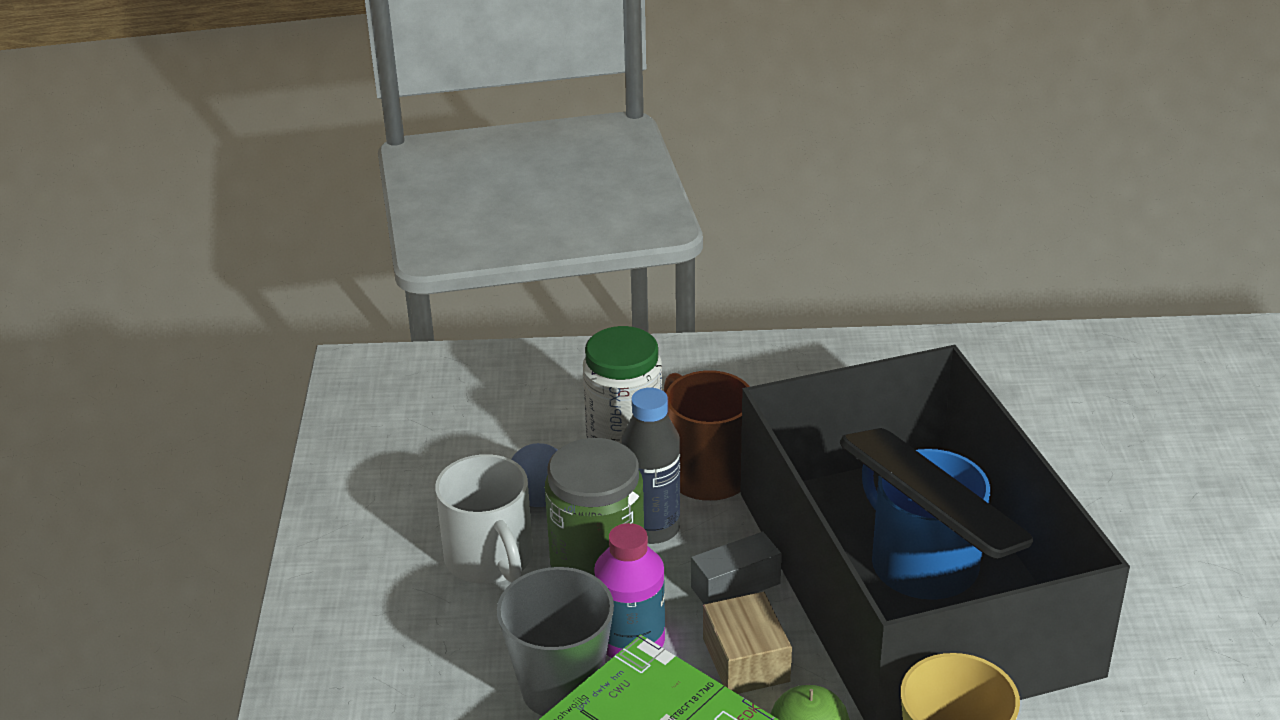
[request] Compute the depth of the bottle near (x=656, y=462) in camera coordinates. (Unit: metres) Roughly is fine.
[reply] around 1.4m
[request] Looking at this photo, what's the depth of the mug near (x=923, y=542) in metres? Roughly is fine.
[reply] around 1.4m
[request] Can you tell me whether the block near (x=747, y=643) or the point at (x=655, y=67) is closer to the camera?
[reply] the block near (x=747, y=643)
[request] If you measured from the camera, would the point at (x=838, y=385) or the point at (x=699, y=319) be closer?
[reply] the point at (x=838, y=385)
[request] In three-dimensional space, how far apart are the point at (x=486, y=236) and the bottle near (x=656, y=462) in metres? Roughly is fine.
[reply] around 1.1m
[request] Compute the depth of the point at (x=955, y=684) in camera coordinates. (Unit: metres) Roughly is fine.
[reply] around 1.3m
